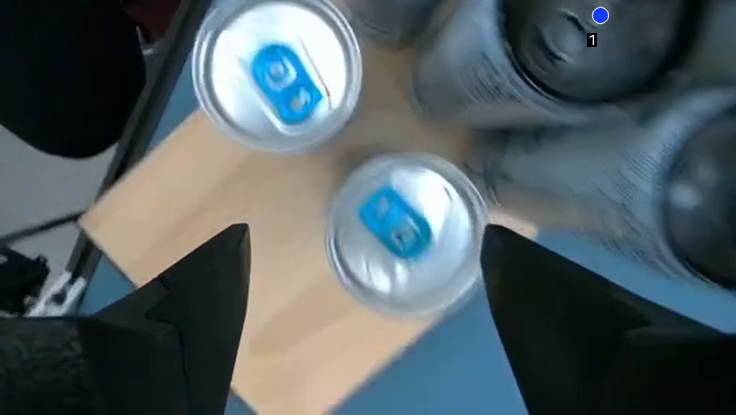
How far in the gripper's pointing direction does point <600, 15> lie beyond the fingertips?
around 22 mm
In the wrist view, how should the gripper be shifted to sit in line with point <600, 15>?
right: 57 mm / up: 53 mm
